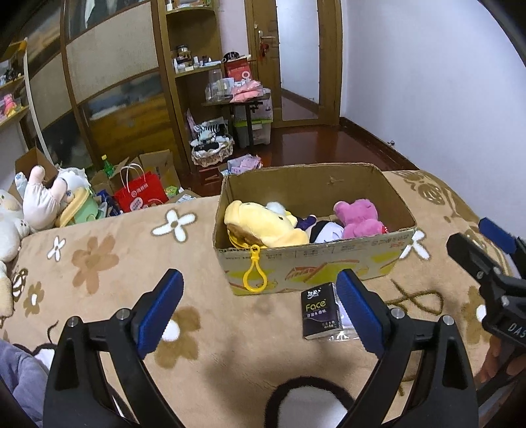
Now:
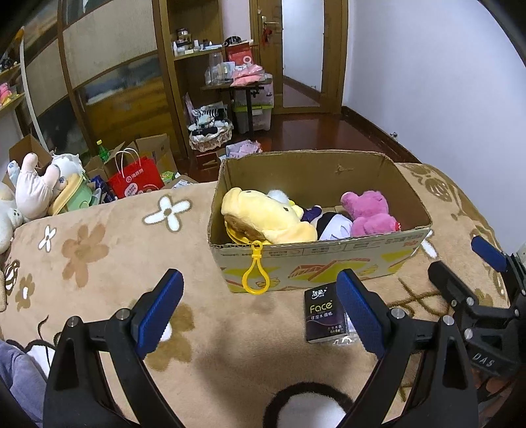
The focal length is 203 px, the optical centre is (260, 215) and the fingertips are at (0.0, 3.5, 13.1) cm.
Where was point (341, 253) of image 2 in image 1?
[330, 255]
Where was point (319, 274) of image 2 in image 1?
[313, 275]
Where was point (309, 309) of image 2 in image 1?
[305, 308]
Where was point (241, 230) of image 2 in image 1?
[242, 237]
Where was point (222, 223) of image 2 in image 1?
[225, 231]
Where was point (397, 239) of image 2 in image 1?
[383, 240]
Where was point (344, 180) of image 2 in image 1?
[337, 190]
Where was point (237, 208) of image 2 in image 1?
[238, 219]
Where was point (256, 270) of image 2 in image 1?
[255, 271]
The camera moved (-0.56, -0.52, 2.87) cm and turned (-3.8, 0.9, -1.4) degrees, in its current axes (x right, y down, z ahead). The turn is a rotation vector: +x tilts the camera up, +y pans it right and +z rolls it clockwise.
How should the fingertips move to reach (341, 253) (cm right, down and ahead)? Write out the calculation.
Match in image 1: (330, 255)
Lens distortion: small
Without the rotation = (330, 255) rotated by (3.8, -0.9, 1.4) degrees = (325, 243)
Shift in x = 325 - 341 = -16 px
Pixels from centre = 325 - 260 = 65 px
Depth = (focal length × move right - pixels from centre × move ahead) / shift = (203 × (-0.56) - 65 × 2.87) / (-16) = (-113.68 - 186.55) / (-16) = -300.23 / (-16) = 18.8 cm
Right of the camera ≈ 8.0 cm
Down from the camera ≈ 3.8 cm
From the fingertips = (right, down, depth) - fingertips = (8.0, 3.8, 18.8) - (0.0, 3.5, 13.1) = (8.0, 0.3, 5.7) cm
Between the fingers? no
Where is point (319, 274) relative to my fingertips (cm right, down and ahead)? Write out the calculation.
Match in image 1: (313, 275)
Lens distortion: small
Without the rotation = (313, 275) rotated by (3.8, -0.9, 1.4) degrees = (307, 262)
Shift in x = 307 - 319 = -12 px
Pixels from centre = 307 - 260 = 47 px
Depth = (focal length × move right - pixels from centre × move ahead) / shift = (203 × (-0.56) - 47 × 2.87) / (-12) = (-113.68 - 134.89) / (-12) = -248.57 / (-12) = 20.7 cm
Right of the camera ≈ 6.5 cm
Down from the camera ≈ 6.4 cm
From the fingertips = (right, down, depth) - fingertips = (6.5, 6.4, 20.7) - (0.0, 3.5, 13.1) = (6.5, 2.9, 7.6) cm
Between the fingers? no
